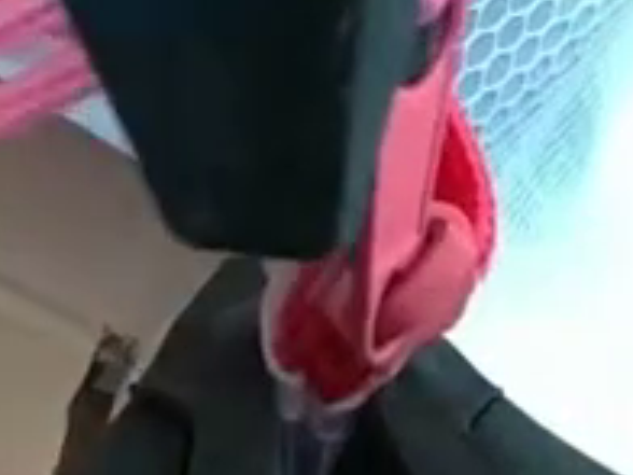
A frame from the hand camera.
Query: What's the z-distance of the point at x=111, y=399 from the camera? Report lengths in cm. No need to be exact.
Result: 18 cm
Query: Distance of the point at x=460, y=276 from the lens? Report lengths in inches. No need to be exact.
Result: 3 in
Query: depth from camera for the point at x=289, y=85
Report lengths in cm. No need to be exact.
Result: 6 cm
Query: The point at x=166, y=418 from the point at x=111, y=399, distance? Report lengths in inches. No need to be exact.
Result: 4 in
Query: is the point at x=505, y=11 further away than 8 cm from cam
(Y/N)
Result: Y
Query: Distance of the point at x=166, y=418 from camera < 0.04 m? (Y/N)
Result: N
